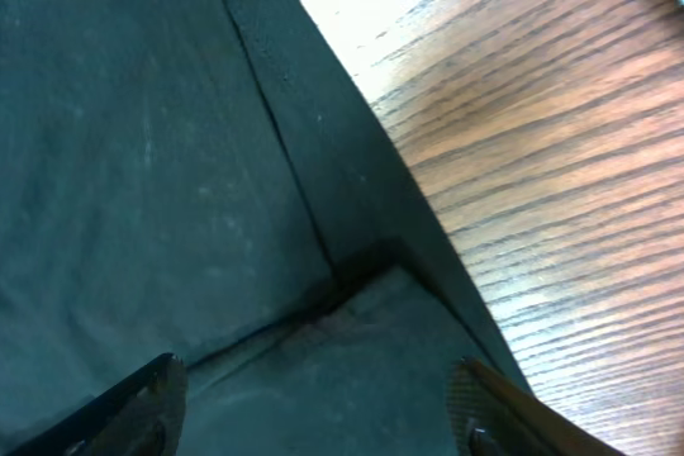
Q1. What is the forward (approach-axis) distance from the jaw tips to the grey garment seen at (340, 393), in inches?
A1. Still 2.6 in.

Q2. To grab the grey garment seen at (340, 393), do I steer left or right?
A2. Going by the photo, right.

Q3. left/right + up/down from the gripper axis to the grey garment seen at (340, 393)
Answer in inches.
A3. You'd move 0.4 in to the right and 2.9 in down.

